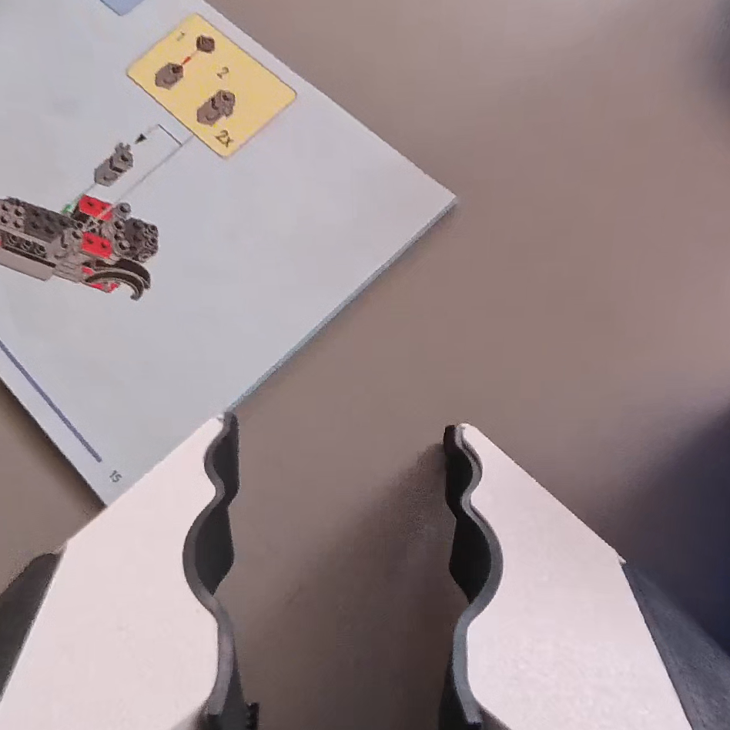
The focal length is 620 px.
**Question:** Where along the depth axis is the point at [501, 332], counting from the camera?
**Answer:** ~167 mm

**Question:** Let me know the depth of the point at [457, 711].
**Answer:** ~67 mm

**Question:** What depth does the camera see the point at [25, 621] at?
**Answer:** ~74 mm

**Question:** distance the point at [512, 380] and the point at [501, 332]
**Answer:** ~14 mm

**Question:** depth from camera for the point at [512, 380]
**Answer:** ~161 mm

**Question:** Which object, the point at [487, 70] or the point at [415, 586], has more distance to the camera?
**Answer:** the point at [487, 70]

